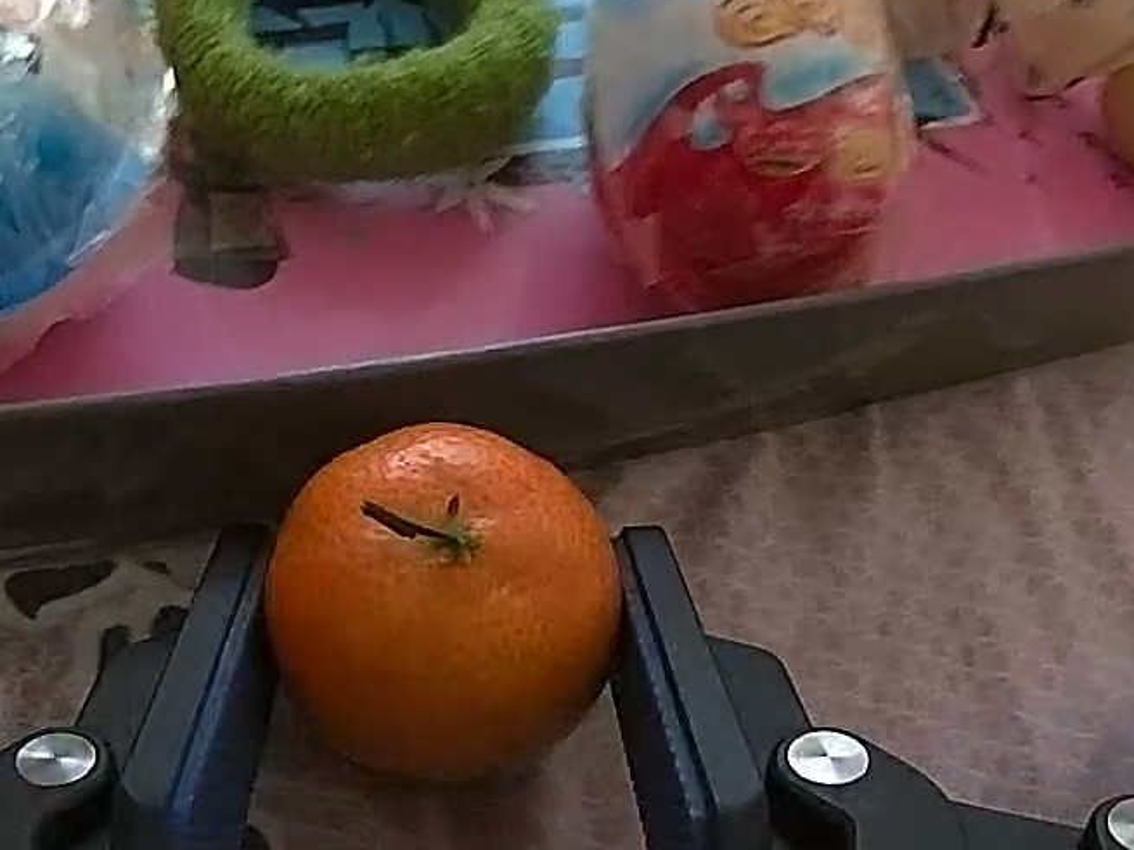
Which direction, right or left, gets the large orange at pixel <437, 572> over to the grey cardboard tray at pixel <82, 470>?
Answer: left
Hey, can you tell me if the large orange at pixel <437, 572> is narrower than 8.3 centimetres?
Answer: yes
